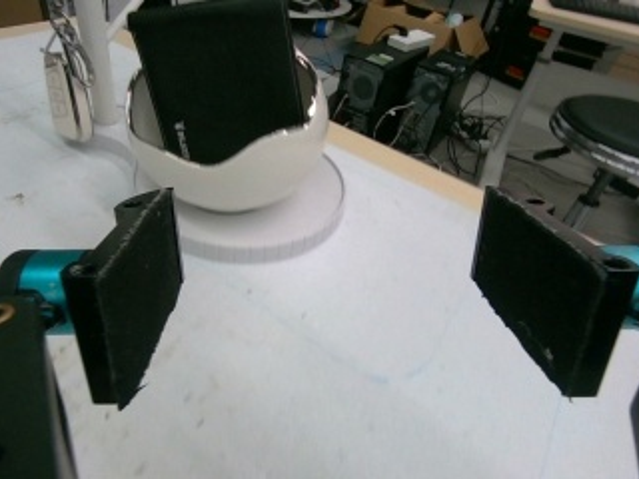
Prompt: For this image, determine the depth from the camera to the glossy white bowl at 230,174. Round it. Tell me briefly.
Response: I'd estimate 25 cm.

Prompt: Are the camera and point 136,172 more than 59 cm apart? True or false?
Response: false

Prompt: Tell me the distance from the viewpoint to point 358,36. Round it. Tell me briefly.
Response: Maybe 242 cm.

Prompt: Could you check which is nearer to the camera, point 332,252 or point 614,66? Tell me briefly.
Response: Point 332,252.

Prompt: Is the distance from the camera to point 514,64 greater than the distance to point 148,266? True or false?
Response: true

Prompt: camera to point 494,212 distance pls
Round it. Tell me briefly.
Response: Roughly 11 cm from the viewpoint.

